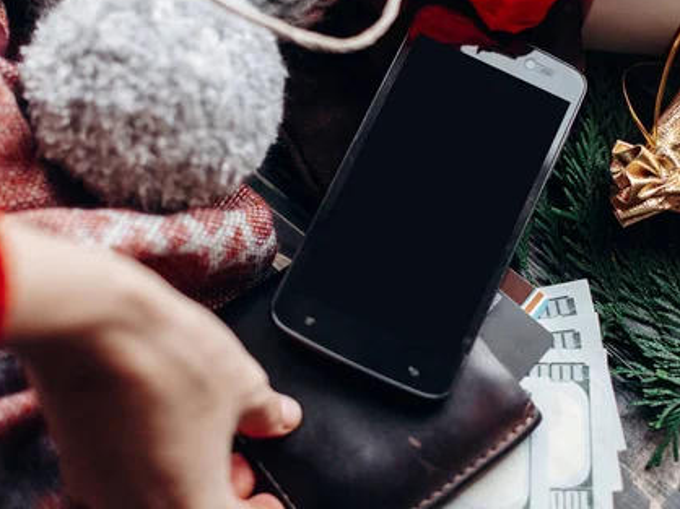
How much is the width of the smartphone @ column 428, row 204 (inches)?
Roughly 3.0 in

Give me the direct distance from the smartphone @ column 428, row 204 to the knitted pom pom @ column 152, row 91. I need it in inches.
Roughly 5.4 in

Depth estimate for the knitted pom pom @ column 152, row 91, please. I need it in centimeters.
Roughly 45.4 cm

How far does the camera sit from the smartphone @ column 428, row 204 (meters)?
Roughly 0.540 m

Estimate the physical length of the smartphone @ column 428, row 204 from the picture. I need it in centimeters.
Roughly 14.2 cm

